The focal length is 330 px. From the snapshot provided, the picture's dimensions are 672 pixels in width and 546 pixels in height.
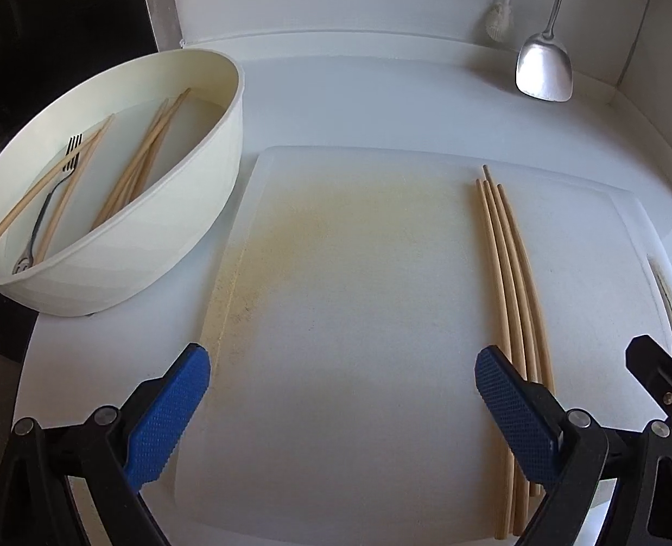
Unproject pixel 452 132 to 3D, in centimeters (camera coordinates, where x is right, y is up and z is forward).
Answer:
(11.4, 13.6, 29.1)

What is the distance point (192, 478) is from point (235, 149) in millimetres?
200

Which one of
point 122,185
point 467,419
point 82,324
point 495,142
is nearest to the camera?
point 467,419

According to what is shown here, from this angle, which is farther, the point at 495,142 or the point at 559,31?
the point at 559,31

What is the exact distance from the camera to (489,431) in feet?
0.475

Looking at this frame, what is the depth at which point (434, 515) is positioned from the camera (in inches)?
4.90

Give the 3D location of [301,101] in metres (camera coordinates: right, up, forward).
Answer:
(-0.038, 0.183, 0.323)

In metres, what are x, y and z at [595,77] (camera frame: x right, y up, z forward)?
(0.448, 0.329, 0.366)

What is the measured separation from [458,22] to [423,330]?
438 millimetres

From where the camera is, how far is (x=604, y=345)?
164 mm

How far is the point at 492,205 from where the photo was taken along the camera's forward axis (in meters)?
0.218

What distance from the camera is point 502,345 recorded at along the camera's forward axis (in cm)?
16.6

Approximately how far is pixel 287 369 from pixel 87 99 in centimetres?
36.7

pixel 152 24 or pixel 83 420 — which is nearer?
pixel 83 420

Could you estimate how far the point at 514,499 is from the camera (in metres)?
0.122

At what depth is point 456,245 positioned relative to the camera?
8.14 inches

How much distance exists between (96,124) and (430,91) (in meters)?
0.400

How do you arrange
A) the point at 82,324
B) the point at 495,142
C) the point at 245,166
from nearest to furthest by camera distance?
the point at 82,324, the point at 245,166, the point at 495,142

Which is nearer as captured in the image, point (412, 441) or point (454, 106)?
point (412, 441)

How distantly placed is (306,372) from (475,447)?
9.6 cm

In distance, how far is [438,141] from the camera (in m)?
0.281

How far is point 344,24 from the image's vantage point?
36.8cm

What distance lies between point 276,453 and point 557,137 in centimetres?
41.1
